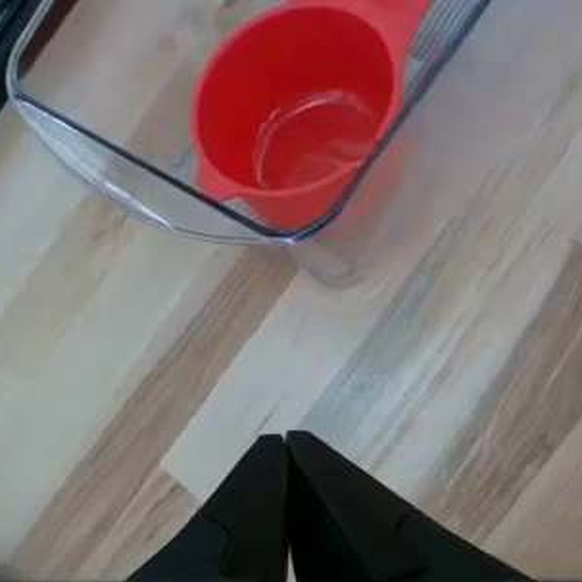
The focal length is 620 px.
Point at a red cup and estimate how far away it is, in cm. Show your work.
Position in the image: (298, 98)
Edges: (218, 50), (387, 130)
Span in the image = √((387 - 218)² + (130 - 50)²) = 187 px
True span ≈ 8.5 cm
Distance = focal length × true span / span in the image = 620 × 8.5 / 187 = 28.2 cm
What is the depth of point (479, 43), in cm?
28.3
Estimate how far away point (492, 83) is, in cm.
27.8
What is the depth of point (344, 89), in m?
0.292
